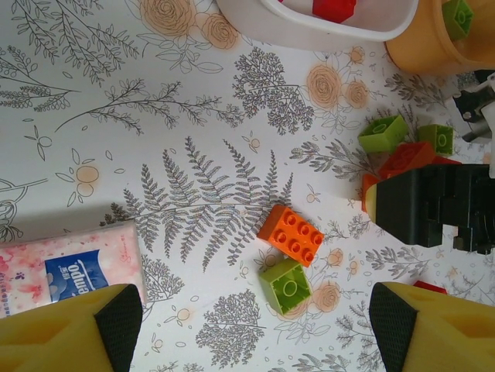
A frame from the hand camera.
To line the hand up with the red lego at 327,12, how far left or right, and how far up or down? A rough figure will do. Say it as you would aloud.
Six centimetres right, then nine centimetres up.

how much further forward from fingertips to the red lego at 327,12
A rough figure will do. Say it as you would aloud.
Twenty-three centimetres.

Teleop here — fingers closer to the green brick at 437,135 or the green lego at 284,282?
The green lego.

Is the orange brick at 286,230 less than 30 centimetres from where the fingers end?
Yes.

